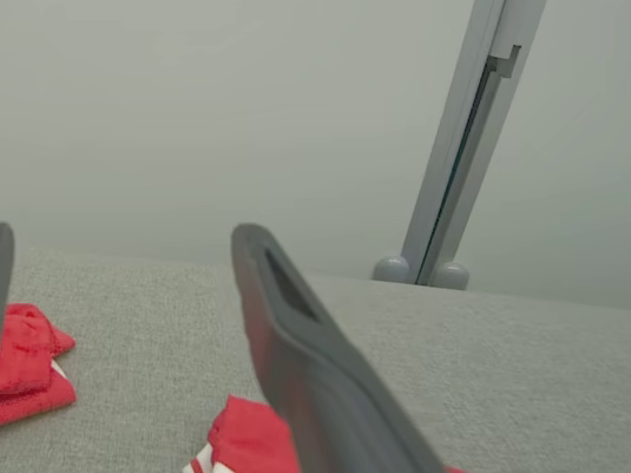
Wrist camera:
Of pixel column 149, row 294 and pixel column 473, row 98, the one sitting further away is pixel column 473, row 98.
The z-distance from the camera to pixel column 263, row 142 is 675 mm.
The camera's distance to pixel column 484, row 383 comes out to 359 mm.
Pixel column 24, row 347 has a depth from the camera of 253 mm.
Comparing how far pixel column 234, row 454 and pixel column 235, row 181 are from the camera, the farther is pixel column 235, row 181.
